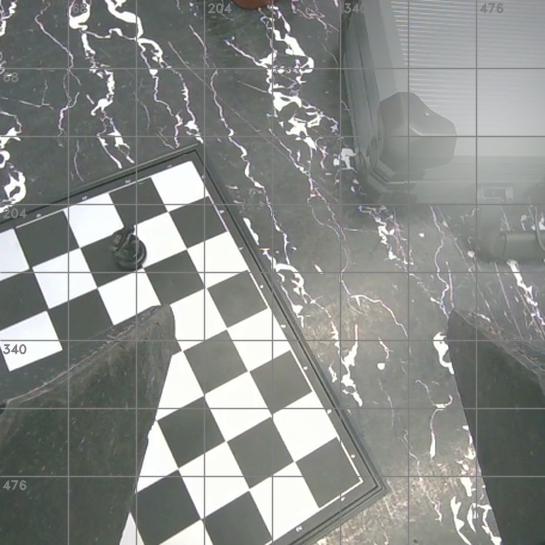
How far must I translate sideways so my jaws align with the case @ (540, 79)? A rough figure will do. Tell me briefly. Approximately 0.19 meters to the right.
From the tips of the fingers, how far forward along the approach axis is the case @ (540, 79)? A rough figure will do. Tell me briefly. That'd be 0.28 meters.
